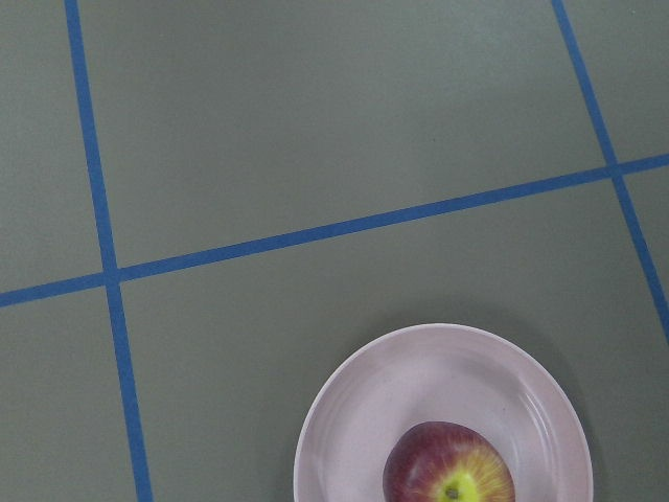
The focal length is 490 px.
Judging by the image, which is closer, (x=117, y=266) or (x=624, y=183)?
(x=117, y=266)

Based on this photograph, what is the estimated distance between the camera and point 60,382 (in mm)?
343

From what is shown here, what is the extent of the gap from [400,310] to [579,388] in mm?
146

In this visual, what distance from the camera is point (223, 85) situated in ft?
1.281

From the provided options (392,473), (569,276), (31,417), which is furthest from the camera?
(569,276)

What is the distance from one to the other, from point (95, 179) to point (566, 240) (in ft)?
1.211

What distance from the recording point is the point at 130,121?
38.0 cm

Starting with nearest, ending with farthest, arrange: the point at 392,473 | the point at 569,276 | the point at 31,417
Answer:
1. the point at 392,473
2. the point at 31,417
3. the point at 569,276

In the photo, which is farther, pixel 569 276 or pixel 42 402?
pixel 569 276

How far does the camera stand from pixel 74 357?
34.7 cm

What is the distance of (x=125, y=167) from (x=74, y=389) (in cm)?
16.7

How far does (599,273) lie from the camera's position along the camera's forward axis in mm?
381

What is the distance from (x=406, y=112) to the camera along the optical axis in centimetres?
39.6

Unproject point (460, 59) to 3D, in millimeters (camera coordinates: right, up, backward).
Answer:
(106, 163, -408)

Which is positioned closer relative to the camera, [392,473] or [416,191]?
[392,473]

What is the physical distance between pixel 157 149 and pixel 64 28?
0.427ft

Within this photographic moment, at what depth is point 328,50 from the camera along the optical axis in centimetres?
40.2

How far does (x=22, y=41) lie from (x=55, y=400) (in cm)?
28.3

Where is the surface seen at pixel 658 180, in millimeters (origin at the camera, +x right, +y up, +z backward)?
(267, 60, -398)

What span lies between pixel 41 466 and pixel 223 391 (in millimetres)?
132

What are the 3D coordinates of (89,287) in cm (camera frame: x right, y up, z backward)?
(-18.0, -2.5, -35.6)

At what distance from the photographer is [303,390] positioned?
13.87 inches

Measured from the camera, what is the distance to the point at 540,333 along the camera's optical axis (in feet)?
1.214
